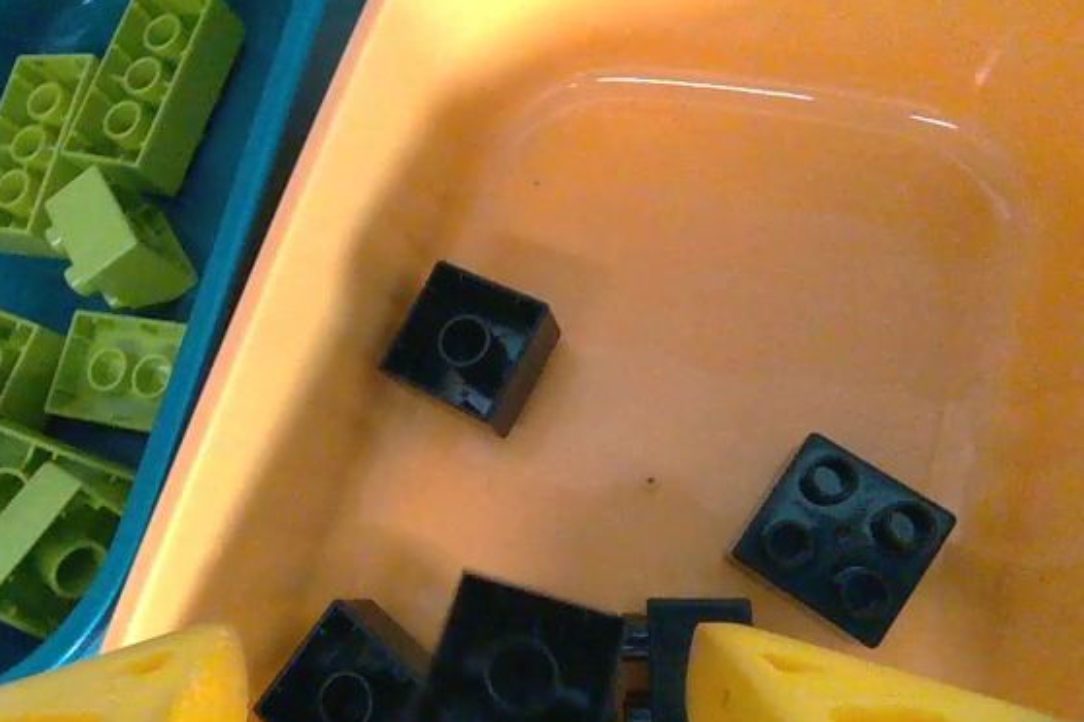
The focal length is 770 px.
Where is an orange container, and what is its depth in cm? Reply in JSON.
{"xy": [766, 138], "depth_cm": 19.7}
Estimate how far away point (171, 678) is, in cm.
7.5
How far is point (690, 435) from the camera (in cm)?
18.4
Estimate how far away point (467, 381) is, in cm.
18.0
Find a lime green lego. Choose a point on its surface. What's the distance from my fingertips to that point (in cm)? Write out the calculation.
Where the fingertips would meet: pixel (467, 663), depth ~ 9.3 cm
Lime green lego: pixel (154, 94), depth ~ 23.6 cm
Forward = object depth - fingertip depth = 23.6 - 9.3 = 14.3 cm
Right of the fingertips ~ -9.6 cm
Down from the fingertips ~ -12.3 cm
Total distance = sqrt(forward**2 + right**2 + down**2) = sqrt(14.3**2 + (-9.6)**2 + (-12.3)**2) = 21.2 cm
